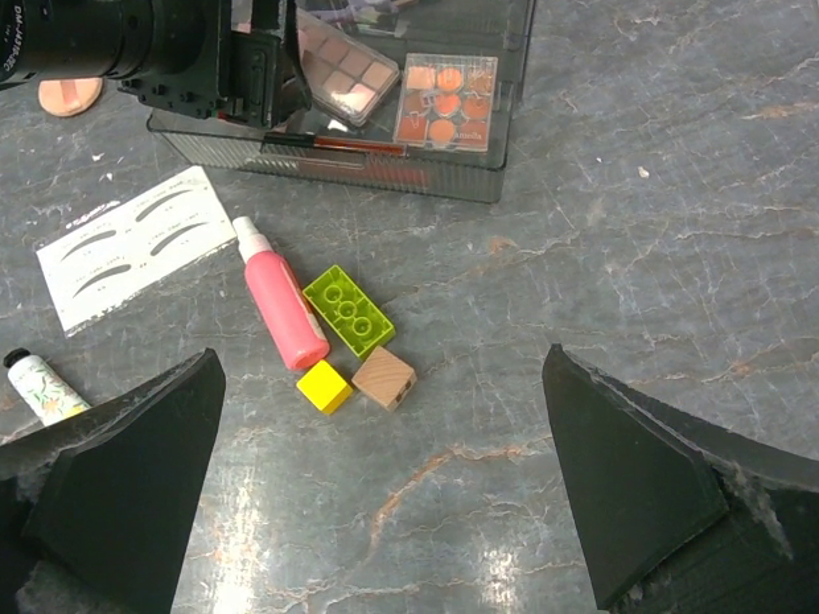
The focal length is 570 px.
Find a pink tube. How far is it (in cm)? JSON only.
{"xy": [284, 309], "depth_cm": 39.1}
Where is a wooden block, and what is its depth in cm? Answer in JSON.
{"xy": [385, 376], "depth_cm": 36.9}
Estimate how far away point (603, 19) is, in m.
0.483
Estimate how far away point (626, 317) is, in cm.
39.4
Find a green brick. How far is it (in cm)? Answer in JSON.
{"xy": [357, 322], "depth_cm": 39.4}
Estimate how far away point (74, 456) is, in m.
0.080
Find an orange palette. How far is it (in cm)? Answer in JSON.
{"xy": [447, 95], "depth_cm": 40.0}
